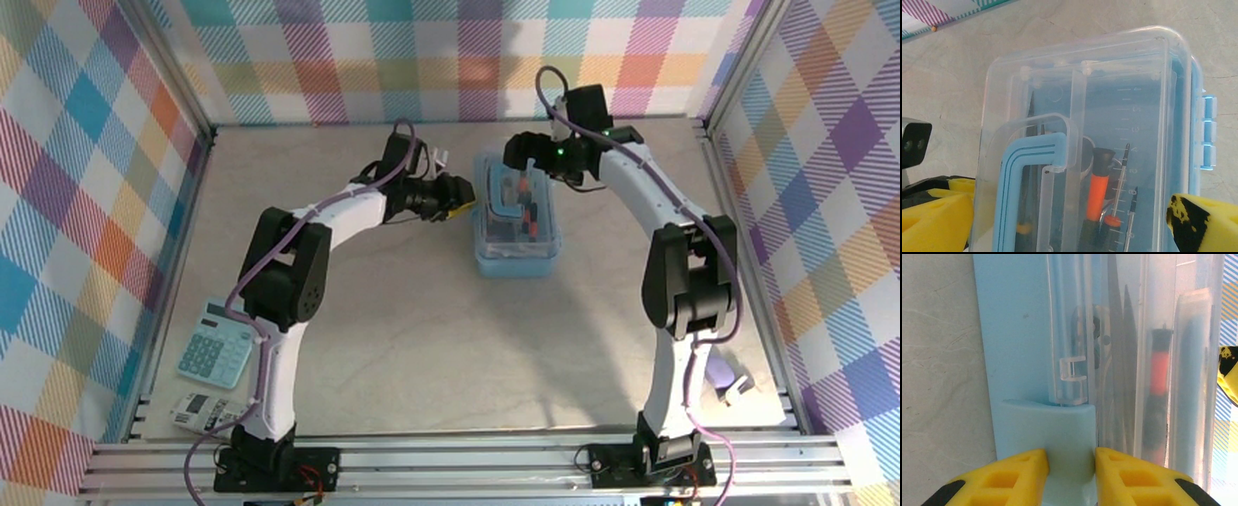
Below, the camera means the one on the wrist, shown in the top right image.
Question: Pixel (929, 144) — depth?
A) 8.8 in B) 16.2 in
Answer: B) 16.2 in

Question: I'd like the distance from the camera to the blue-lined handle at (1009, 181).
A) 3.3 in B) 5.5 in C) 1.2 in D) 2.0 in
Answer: B) 5.5 in

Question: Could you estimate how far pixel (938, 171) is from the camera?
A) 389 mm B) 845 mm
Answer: A) 389 mm

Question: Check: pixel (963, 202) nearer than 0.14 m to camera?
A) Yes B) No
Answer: A) Yes

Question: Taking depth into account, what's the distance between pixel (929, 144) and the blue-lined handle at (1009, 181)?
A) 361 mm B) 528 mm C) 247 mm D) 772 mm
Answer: A) 361 mm

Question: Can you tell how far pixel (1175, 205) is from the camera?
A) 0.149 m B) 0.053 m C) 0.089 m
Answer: C) 0.089 m

